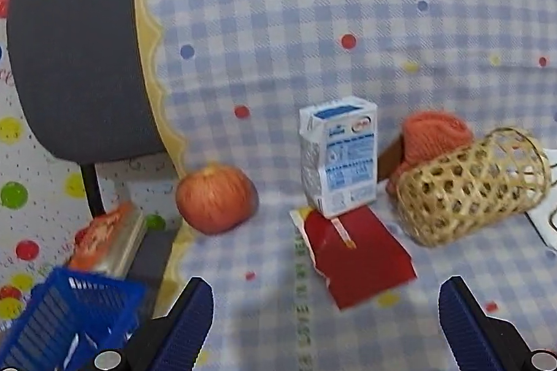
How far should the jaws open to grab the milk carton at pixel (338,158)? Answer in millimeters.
About 76mm, judging by the image.
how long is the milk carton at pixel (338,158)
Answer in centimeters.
It's 11.6cm long.
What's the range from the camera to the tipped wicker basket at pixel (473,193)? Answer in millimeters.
Its depth is about 295mm.
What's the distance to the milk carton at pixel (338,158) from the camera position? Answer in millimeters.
Roughly 359mm.
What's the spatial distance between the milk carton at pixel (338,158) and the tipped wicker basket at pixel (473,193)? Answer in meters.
Somewhere around 0.131m.
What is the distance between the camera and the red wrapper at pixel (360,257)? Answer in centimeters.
That's 32.8cm.
